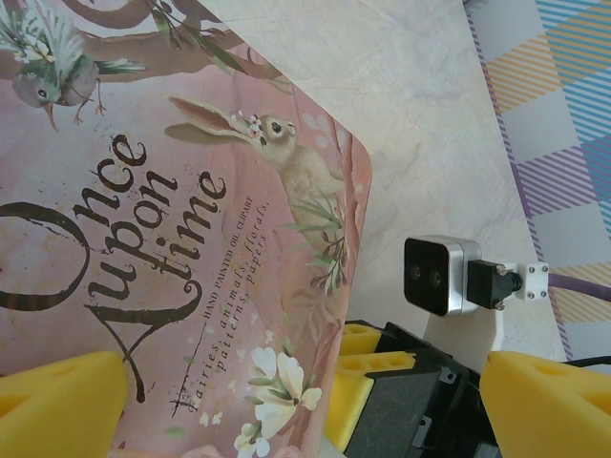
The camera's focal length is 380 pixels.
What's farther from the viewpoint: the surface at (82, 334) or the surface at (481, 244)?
The surface at (481, 244).
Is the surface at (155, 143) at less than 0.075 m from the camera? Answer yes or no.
No.
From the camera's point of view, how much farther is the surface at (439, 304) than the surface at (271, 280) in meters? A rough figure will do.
About 0.06 m.
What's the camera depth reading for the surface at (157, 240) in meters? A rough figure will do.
About 0.11 m.
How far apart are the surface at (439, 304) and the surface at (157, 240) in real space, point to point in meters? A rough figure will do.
About 0.15 m.
